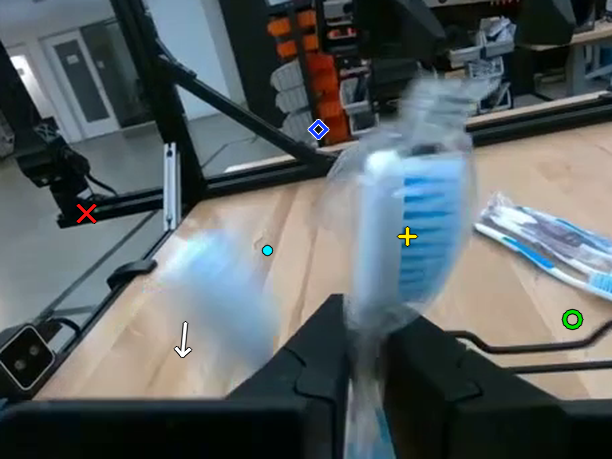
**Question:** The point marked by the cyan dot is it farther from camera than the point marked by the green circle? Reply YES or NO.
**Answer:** YES.

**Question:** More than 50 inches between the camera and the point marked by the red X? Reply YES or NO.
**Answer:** NO.

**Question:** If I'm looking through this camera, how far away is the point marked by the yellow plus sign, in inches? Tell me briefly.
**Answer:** Around 3.0 inches.

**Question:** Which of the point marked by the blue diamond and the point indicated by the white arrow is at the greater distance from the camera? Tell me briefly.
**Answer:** The point marked by the blue diamond sits farther back.

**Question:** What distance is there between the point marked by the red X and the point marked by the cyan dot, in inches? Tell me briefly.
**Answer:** It's about 17.9 inches.

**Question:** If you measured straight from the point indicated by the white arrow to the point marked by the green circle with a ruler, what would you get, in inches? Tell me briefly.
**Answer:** 12.1 inches or so.

